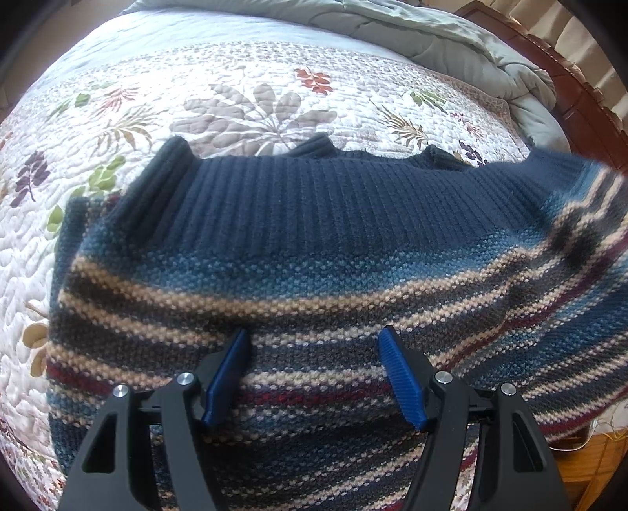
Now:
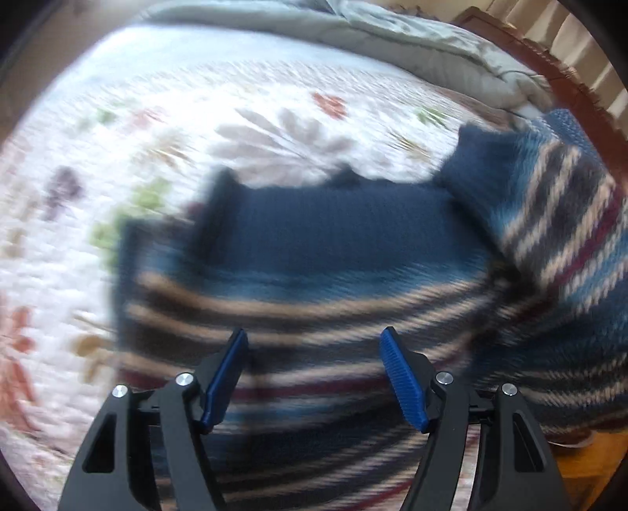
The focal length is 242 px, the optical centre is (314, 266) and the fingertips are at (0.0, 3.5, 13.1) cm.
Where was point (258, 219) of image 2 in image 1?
[212, 195]
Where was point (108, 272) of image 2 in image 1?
[54, 258]
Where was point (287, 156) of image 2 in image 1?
[259, 129]
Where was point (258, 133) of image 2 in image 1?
[230, 107]
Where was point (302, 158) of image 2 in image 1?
[276, 132]
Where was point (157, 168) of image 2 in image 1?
[120, 147]
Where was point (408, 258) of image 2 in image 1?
[399, 245]
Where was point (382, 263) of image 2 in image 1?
[368, 250]
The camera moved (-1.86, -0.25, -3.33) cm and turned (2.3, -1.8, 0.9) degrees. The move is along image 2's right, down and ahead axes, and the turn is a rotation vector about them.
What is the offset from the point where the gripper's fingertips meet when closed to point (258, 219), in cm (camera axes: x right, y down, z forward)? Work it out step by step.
Match in image 1: (212, 195)
Lens distortion: too large to triangulate
Depth ≈ 15.7 cm
Right of the camera ≈ -3.7 cm
Down from the camera ≈ -3.2 cm
From the fingertips = (right, down, depth) - fingertips = (-3.7, -3.2, 15.7) - (0.0, 3.5, 13.1) = (-3.7, -6.7, 2.6) cm
Would the fingertips close on that exact spot? no
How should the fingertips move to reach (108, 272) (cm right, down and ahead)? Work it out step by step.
Match in image 1: (54, 258)
Lens distortion: too large to triangulate
Depth ≈ 13.6 cm
Right of the camera ≈ -15.8 cm
Down from the camera ≈ 0.5 cm
From the fingertips = (right, down, depth) - fingertips = (-15.8, 0.5, 13.6) - (0.0, 3.5, 13.1) = (-15.8, -3.0, 0.5) cm
Would the fingertips close on that exact spot? no
